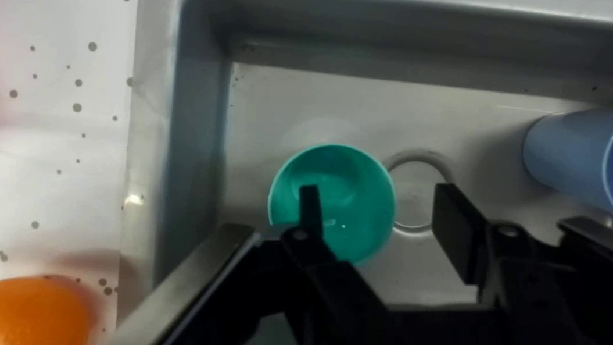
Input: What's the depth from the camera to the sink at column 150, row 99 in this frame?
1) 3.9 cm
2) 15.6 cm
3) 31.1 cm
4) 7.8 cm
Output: 2)
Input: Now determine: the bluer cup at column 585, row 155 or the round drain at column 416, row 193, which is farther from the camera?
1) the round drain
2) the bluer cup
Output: 1)
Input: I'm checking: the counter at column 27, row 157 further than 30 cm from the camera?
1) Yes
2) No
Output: 2)
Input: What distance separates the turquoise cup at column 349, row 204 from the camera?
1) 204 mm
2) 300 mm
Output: 1)
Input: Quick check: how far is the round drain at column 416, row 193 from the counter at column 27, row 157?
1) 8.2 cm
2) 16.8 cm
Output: 2)
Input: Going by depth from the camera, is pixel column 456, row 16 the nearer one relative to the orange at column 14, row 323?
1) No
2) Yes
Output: 1)
